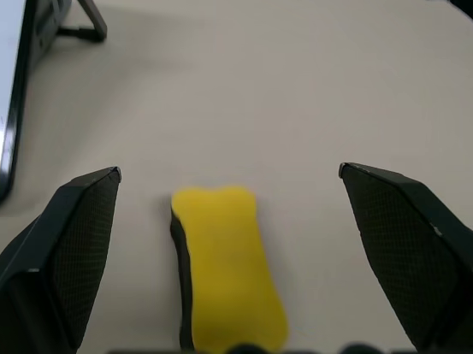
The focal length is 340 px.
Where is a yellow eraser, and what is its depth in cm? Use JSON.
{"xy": [229, 268], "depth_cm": 15.5}
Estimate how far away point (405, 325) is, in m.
0.073
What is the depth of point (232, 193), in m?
0.185
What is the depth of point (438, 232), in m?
0.063
